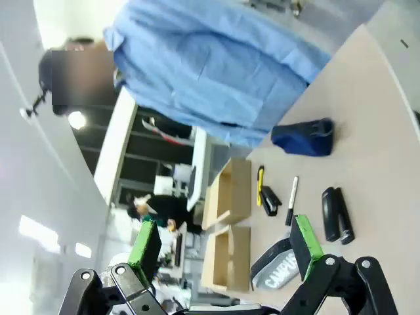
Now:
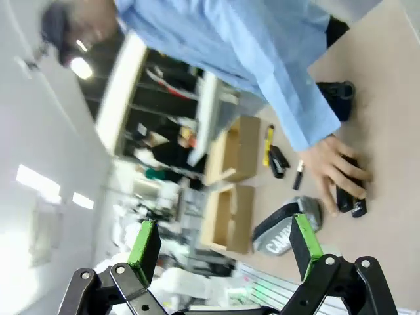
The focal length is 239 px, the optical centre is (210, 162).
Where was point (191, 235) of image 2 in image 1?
[193, 279]
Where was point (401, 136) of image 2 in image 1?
[379, 162]
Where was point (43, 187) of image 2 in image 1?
[42, 236]
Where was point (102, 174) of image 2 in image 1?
[100, 223]
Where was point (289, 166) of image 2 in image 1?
[280, 203]
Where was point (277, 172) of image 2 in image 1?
[270, 211]
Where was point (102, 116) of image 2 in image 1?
[98, 165]
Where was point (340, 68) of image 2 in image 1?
[319, 106]
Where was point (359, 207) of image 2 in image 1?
[347, 235]
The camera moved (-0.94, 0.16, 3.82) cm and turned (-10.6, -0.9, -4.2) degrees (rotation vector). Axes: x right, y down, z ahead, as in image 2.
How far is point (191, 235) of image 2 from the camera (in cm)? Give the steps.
Same point in image 1: (193, 279)
Lens distortion: too large to triangulate
Depth by eye ≈ 268.0 cm
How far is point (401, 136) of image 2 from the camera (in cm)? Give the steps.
Same point in image 1: (379, 162)
Lens distortion: too large to triangulate
Depth by eye ≈ 30.9 cm
